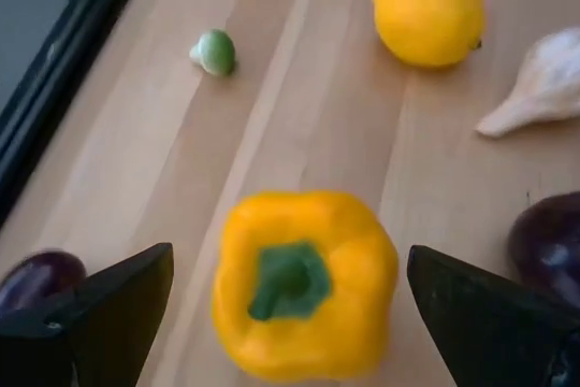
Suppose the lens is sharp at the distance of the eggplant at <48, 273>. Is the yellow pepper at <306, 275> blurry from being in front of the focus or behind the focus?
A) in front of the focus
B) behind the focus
A
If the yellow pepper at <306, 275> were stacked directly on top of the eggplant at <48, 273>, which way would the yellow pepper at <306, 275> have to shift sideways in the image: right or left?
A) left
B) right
A
